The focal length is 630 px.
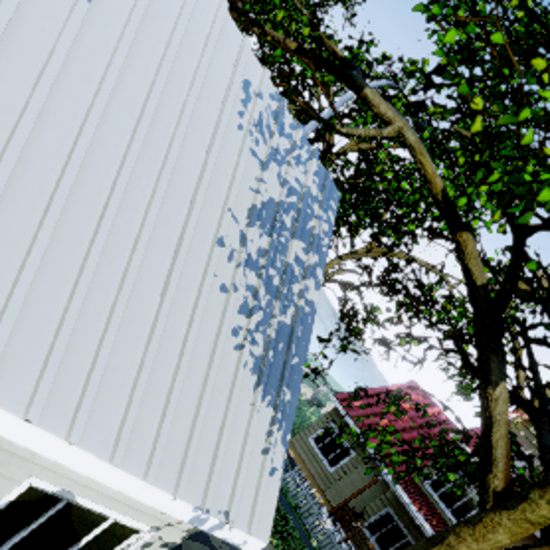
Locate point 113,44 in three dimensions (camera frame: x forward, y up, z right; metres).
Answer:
(5.24, 1.93, -1.37)

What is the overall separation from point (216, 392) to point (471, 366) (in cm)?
505

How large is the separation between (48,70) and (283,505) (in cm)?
2086

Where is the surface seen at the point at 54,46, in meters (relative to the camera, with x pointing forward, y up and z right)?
(4.61, 1.71, -1.67)

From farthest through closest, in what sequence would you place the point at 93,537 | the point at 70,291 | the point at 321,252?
the point at 321,252 > the point at 93,537 > the point at 70,291

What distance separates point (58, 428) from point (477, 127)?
4094mm

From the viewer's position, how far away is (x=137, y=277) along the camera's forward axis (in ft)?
17.4

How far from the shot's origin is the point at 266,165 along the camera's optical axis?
734 cm

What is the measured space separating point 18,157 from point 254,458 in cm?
412

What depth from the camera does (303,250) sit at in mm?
8174

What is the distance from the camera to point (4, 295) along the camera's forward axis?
408cm

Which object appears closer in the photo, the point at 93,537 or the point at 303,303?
the point at 93,537

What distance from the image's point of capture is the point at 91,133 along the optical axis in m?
4.87

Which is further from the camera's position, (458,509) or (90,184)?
(458,509)

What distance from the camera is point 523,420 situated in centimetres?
2586

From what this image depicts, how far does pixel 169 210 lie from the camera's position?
577 cm

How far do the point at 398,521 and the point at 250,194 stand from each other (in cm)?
2189

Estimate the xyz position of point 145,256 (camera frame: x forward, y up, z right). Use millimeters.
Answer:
(5426, 160, -1153)

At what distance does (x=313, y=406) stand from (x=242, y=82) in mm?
46436

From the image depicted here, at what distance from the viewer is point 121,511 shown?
6.19m

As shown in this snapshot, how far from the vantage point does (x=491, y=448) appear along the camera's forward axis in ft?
27.9

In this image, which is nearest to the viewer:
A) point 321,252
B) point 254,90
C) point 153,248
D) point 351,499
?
point 153,248

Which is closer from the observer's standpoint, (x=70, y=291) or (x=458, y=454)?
(x=70, y=291)
